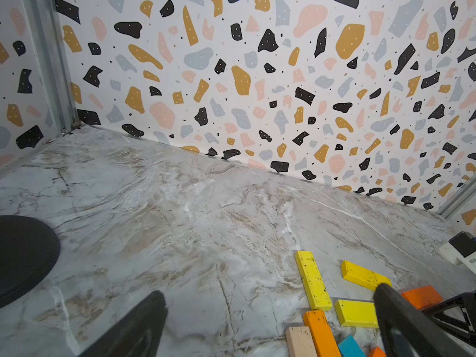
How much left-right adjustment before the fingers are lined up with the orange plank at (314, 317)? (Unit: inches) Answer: My estimate is 2.8 in to the right.
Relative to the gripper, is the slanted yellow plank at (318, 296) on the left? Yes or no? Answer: no
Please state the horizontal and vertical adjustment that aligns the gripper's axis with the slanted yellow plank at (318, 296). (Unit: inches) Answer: Move 3.2 in to the right and 7.2 in down.
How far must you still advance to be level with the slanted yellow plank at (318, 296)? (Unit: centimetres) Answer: 13.2 cm from the fingertips.
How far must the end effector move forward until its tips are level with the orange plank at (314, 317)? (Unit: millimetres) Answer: Estimated 103 mm.
